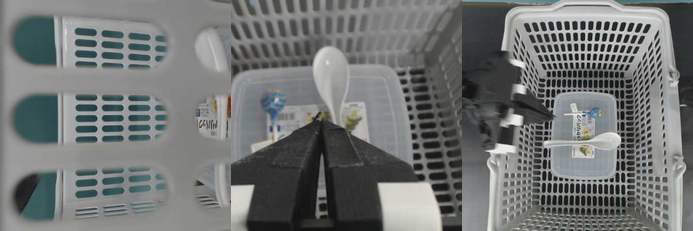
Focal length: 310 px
- Who is nearer to the camera, the blue wrapper at [273, 102] or point [427, 119]? Answer in JSON.
- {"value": "blue wrapper at [273, 102]"}
- In three-dimensional space, how far apart are point [378, 65] and the blue wrapper at [273, 102], in inches? A rough figure will do. Answer in JSON.
- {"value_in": 6}
- how far away is the spoon at [330, 72] from the camera in this shot
Use inches. A rough figure will do. Answer in JSON.
- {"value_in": 14}
- Work out how far point [243, 12] is from the camera's viewpoint. Use inches. A rough figure will do. Answer in JSON.
- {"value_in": 15}
- Tell me the distance between the camera and point [240, 148]. Use inches. A rough figure will do. Answer in JSON.
- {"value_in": 13}
- distance camera point [378, 65]
Use inches. A rough figure will do. Answer in JSON.
- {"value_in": 15}
- Say the depth of point [387, 123]. Use inches. A rough figure will do. Answer in JSON.
- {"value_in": 14}
- In this picture, how far from the camera is point [235, 34], in inches? A rough figure will do. Answer in JSON.
- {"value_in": 16}
